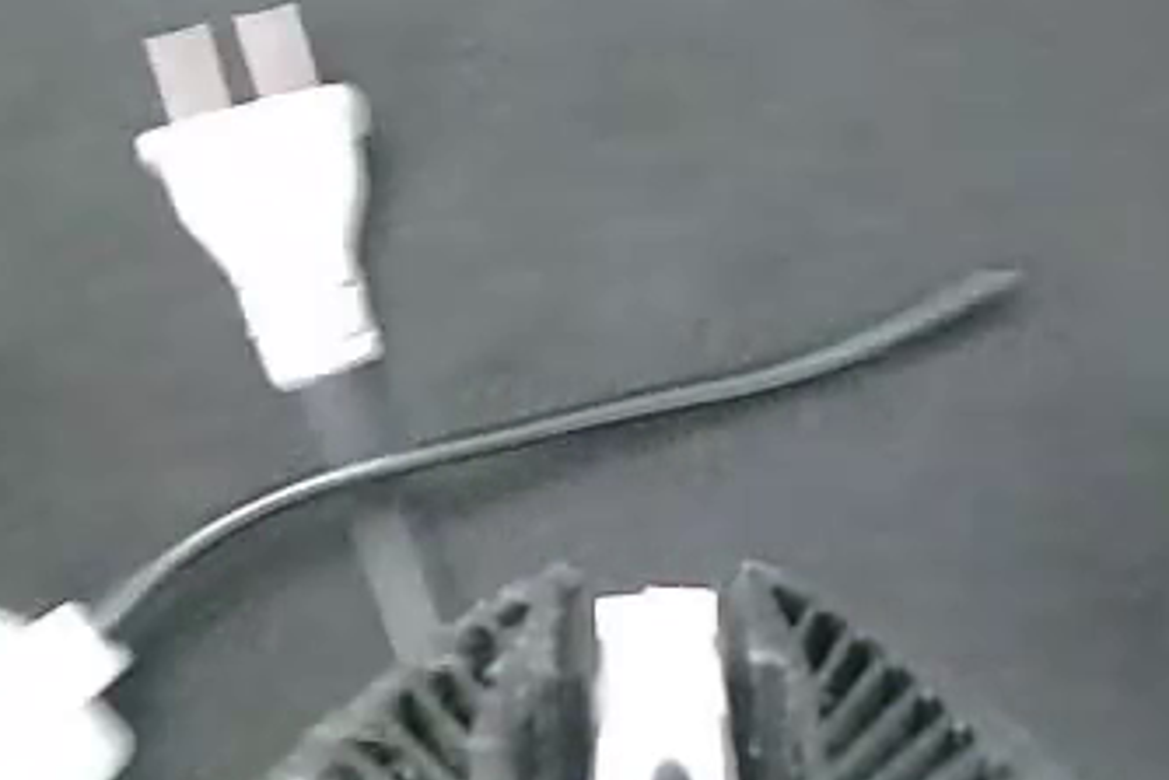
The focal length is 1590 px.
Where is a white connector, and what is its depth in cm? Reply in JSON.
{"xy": [267, 183], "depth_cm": 21.6}
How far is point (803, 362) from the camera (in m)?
0.21
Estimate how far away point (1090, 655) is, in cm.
19.9
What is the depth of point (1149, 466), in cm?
20.4
